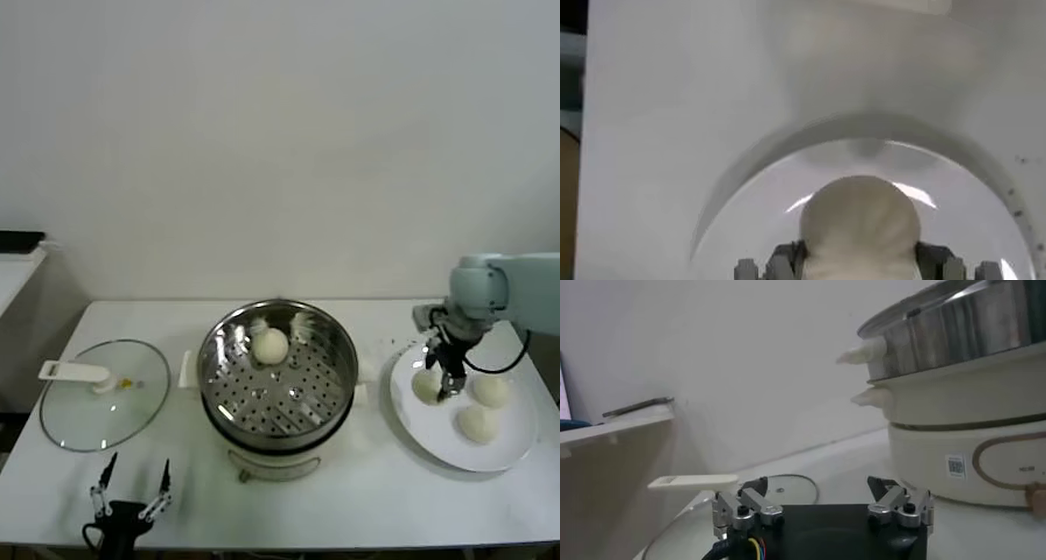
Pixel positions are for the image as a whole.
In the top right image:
> Estimate how far the plate seen at (735, 225) lies from the surface at (703, 159) in the physical scene.
A) 0.51 m
B) 0.13 m
C) 0.07 m
D) 0.26 m
C) 0.07 m
> Compute the depth of the surface at (671, 147) in camera coordinates.
A) 0.22 m
B) 0.36 m
B) 0.36 m
> Figure out whether the surface at (894, 260) or the plate seen at (735, 225) is nearer the camera.
A) the plate seen at (735, 225)
B) the surface at (894, 260)
B) the surface at (894, 260)
> What distance is the surface at (999, 166) from the camera at?
A) 0.23 m
B) 0.34 m
B) 0.34 m
